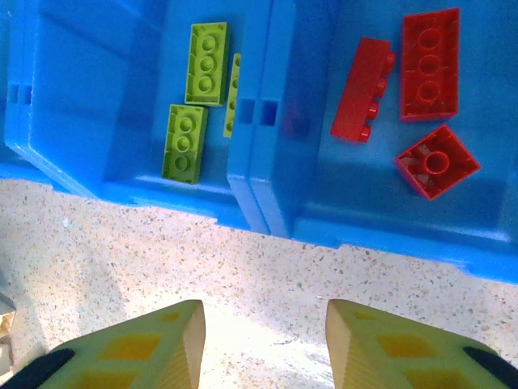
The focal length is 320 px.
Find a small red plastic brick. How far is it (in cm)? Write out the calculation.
Position in the image: (438, 162)
Endpoints: (420, 141), (452, 186)
Span in the image = √((452 − 420)² + (186 − 141)²) = 55 px
True span ≈ 3.2 cm
Distance = focal length × true span ÷ span in the image = 320 × 3.2 ÷ 55 = 18.6 cm
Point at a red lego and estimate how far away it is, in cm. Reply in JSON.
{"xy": [430, 34], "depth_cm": 19.7}
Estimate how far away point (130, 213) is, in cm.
30.5
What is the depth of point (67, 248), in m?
0.333
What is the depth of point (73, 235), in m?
0.329
